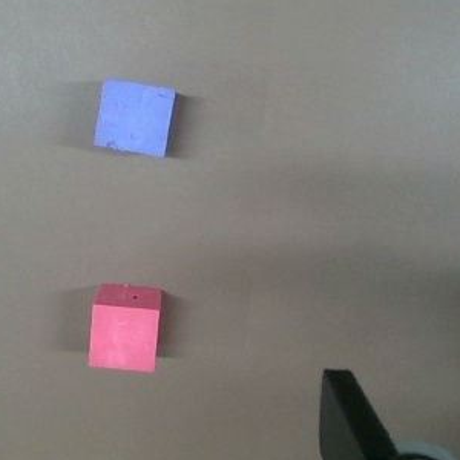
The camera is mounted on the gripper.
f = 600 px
How much is the width of the purple-blue cube at column 137, row 111?
0.061 m.

How wide should I open the fingers to get around the pinkish-red cube at column 126, row 310?
0.057 m.

Could you tell me how far apart the pinkish-red cube at column 126, row 310 and the purple-blue cube at column 137, row 111 really are?
0.176 m.

